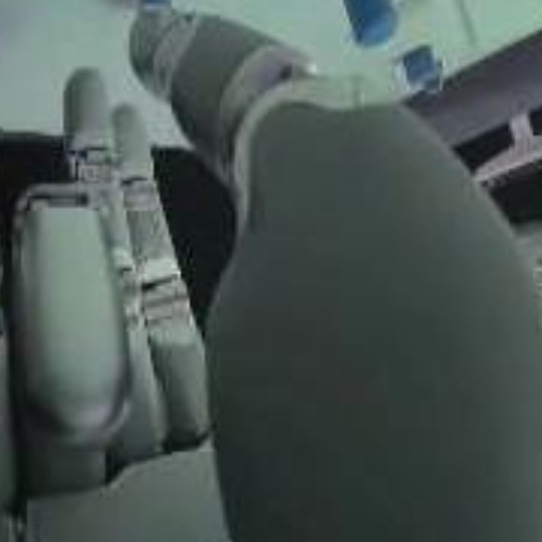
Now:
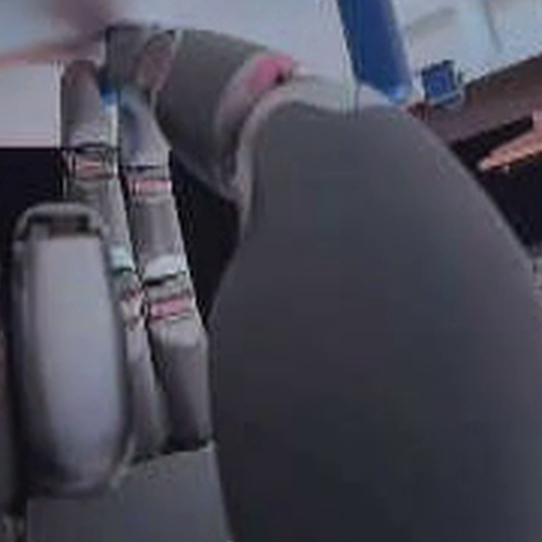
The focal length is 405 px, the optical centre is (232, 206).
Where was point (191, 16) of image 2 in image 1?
[205, 0]
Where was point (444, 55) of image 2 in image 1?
[422, 39]
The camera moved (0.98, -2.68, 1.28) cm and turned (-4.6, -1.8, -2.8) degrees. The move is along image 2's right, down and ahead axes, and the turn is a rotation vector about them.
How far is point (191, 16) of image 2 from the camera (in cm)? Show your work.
Same point in image 1: (205, 0)
Lens distortion: too large to triangulate
Estimated depth ≈ 14.0 cm
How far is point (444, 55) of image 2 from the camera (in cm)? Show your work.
Same point in image 1: (422, 39)
Lens distortion: too large to triangulate
Estimated depth ≈ 21.6 cm
